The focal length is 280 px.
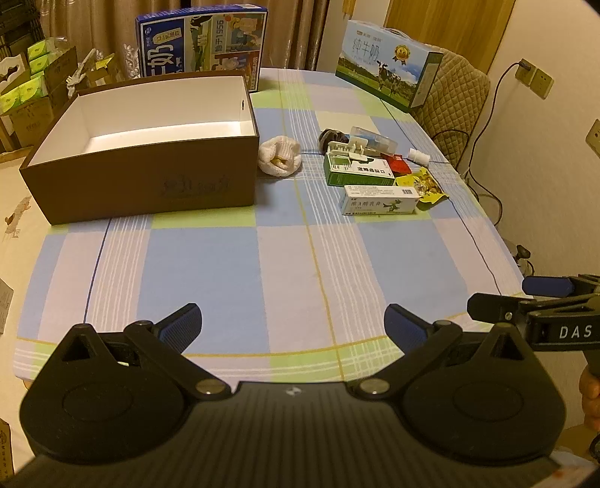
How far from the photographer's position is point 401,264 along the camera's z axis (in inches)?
14.62

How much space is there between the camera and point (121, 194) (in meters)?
0.322

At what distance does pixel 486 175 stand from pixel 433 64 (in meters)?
0.560

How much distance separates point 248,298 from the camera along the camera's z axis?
31.1cm

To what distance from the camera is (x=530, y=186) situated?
705 mm

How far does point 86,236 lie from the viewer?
0.323 metres

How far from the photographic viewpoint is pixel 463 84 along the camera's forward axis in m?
0.790

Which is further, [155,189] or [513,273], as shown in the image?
[513,273]

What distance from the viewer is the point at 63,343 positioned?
6.3 centimetres

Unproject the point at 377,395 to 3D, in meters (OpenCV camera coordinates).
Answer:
(0.020, 0.037, 0.056)

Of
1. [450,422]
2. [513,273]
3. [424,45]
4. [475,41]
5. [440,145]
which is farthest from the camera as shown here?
[440,145]

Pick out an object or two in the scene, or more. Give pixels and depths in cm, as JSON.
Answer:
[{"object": "table", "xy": [285, 270], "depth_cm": 34.2}, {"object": "brown cardboard box", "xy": [150, 188], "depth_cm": 32.9}]

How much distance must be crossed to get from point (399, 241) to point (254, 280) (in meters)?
0.222

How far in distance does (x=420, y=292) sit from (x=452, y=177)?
332mm

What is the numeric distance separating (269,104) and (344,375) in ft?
1.906

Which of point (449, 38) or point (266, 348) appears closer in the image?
point (266, 348)

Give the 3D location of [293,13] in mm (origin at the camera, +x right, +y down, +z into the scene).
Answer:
(3, -1251, 1195)

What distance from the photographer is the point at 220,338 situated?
27.7 centimetres
